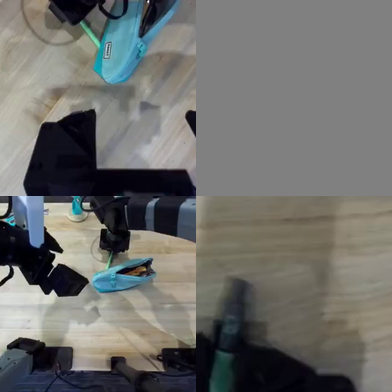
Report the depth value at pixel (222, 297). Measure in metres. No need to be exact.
0.20
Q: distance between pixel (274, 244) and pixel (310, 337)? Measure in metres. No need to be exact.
0.05
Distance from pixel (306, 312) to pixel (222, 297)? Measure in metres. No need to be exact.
0.04
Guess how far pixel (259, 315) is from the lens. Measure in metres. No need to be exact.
0.20
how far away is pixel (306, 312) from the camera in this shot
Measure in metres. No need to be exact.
0.21
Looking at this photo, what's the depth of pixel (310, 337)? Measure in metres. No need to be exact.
0.21
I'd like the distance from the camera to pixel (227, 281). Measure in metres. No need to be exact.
0.20
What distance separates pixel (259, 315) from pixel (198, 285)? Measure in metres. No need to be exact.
0.03
